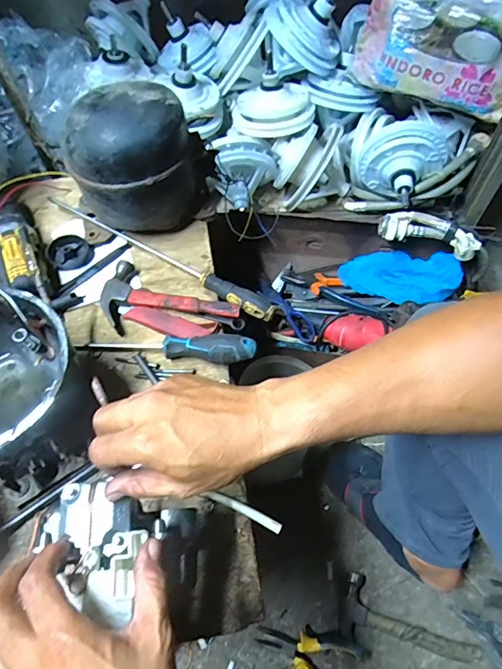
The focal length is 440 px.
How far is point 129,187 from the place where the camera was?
0.545m

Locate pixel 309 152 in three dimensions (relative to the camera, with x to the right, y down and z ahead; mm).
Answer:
(109, -340, 822)

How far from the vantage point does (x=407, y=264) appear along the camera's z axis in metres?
0.797

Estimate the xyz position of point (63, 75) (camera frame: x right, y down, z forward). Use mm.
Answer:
(-364, -503, 855)

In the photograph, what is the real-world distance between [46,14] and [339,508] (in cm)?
114.4

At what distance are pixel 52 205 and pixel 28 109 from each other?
143 millimetres

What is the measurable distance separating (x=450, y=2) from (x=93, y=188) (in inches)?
22.57

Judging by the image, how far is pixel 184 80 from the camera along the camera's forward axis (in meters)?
0.761

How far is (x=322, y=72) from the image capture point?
30.18 inches

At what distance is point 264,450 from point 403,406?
10.2 centimetres

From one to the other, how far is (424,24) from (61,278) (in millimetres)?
652

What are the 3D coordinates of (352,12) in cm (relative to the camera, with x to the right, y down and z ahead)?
(19.9, -63.0, 86.1)

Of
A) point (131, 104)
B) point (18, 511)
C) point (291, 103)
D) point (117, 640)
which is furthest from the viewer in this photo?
point (291, 103)

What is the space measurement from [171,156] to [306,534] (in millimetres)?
628

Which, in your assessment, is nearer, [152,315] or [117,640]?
[117,640]

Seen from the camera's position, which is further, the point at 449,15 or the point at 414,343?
the point at 449,15

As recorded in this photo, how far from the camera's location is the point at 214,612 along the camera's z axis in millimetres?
422

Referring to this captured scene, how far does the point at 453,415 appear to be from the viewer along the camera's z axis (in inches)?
12.28

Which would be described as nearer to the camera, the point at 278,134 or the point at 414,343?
the point at 414,343

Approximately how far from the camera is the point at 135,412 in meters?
0.316

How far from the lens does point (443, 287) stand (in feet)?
2.574

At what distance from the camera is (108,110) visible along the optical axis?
514 millimetres

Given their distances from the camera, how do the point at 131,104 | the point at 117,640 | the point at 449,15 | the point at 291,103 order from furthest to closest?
the point at 291,103 → the point at 449,15 → the point at 131,104 → the point at 117,640
